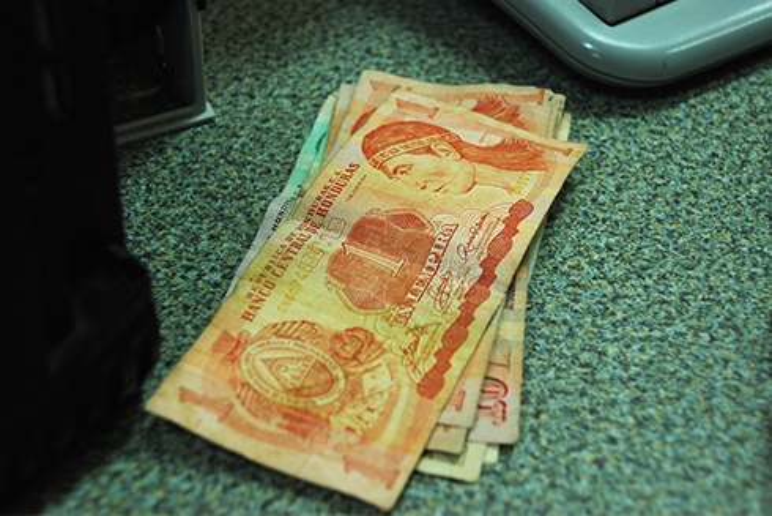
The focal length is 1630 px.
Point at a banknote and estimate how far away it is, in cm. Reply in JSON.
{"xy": [371, 297], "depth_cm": 49.2}
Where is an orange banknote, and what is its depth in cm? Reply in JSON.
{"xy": [468, 97], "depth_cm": 56.3}
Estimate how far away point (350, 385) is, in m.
0.47
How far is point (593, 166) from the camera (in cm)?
54.8
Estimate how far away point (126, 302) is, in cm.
43.5
